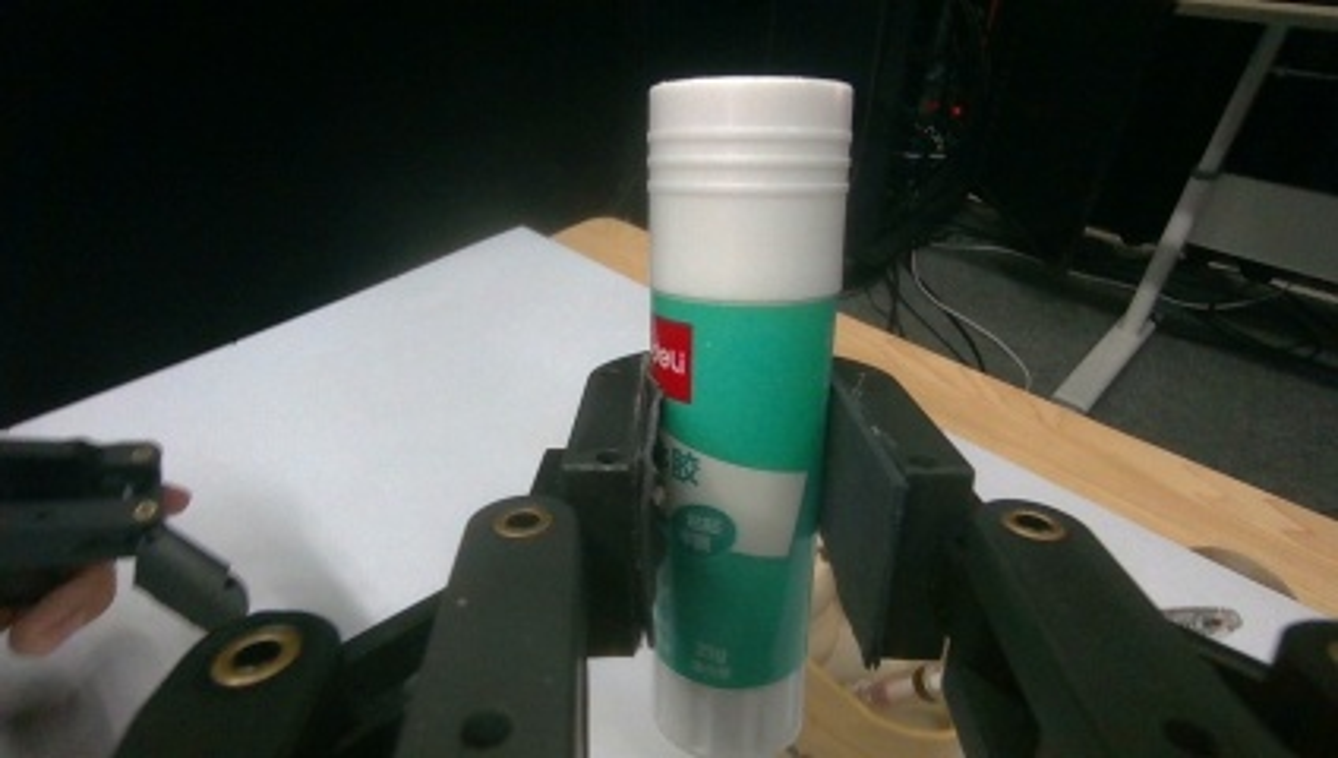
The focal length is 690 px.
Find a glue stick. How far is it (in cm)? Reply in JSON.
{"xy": [749, 134], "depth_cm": 7.7}
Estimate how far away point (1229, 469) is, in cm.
124.1
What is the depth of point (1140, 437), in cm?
131.3
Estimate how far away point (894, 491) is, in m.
0.071
